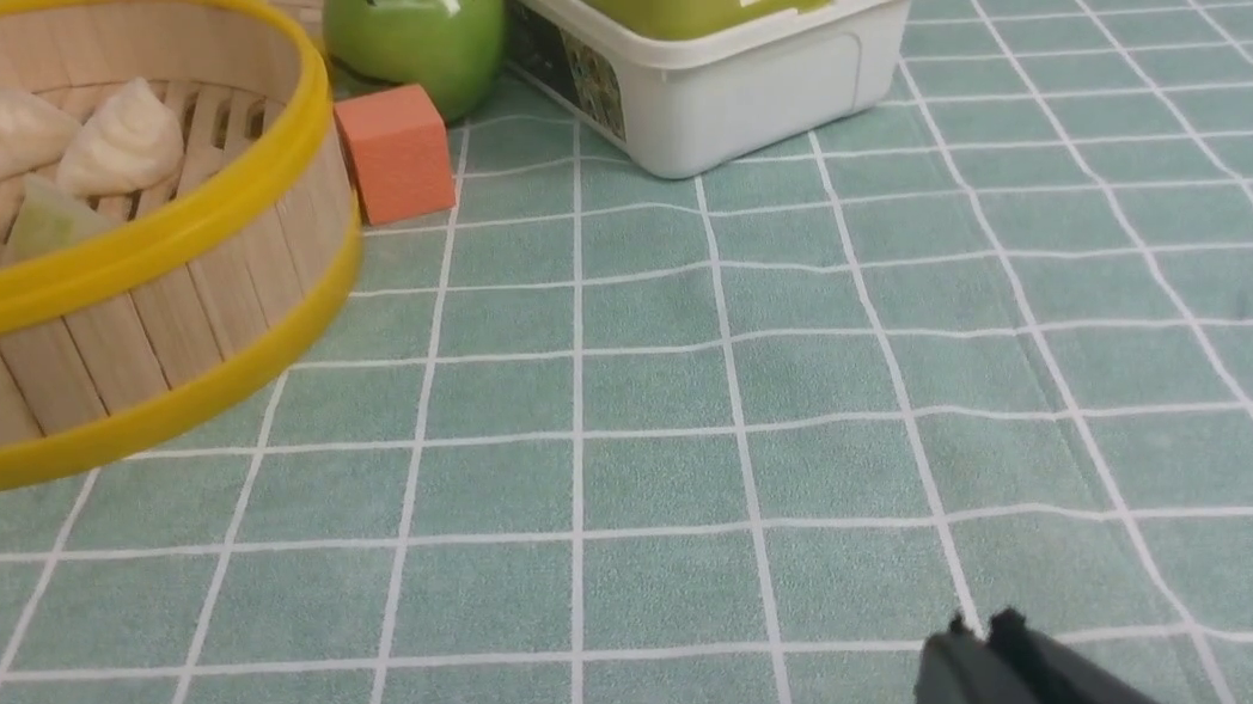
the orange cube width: 3.6cm
